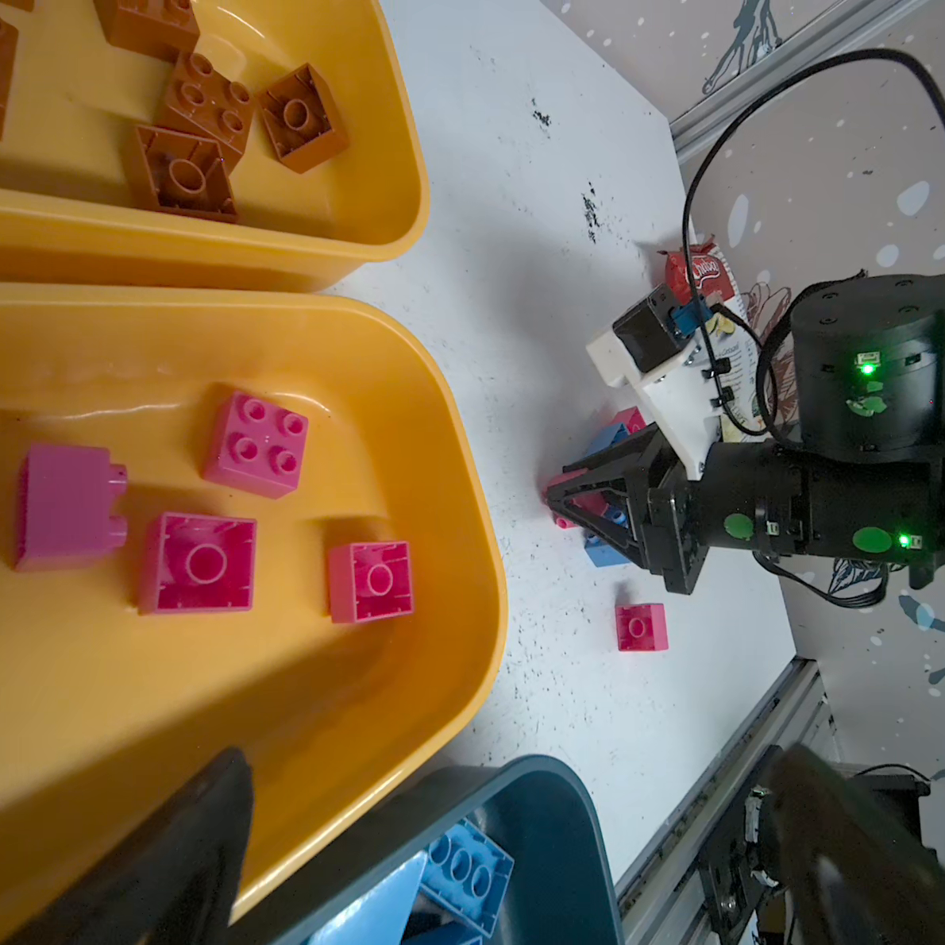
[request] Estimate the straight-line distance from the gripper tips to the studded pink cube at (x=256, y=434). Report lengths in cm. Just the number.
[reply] 17.0
